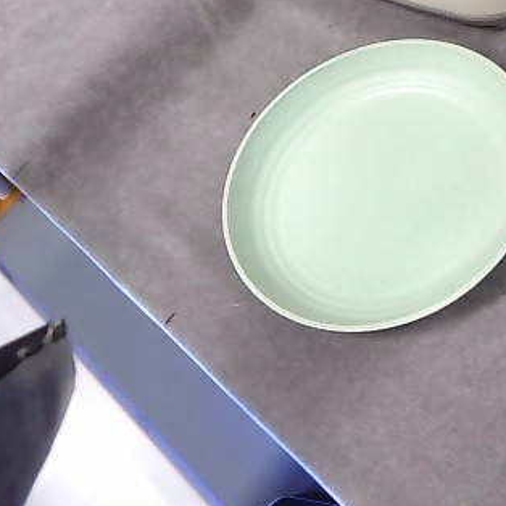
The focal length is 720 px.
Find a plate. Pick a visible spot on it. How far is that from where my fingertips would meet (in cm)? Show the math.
Where the fingertips would meet: pixel (327, 340), depth ≈ 13.4 cm
Plate: pixel (382, 186), depth ≈ 45.0 cm
Ahead = object depth - fingertip depth = 45.0 - 13.4 = 31.6 cm
Right of the fingertips ≈ 3.4 cm
Down from the fingertips ≈ -3.5 cm
Straight-line distance = √(ahead² + right² + down²) = √(31.6² + 3.4² + (-3.5)²) = 32.0 cm
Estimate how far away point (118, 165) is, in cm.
55.6
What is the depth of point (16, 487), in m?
0.11
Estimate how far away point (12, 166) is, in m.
0.60
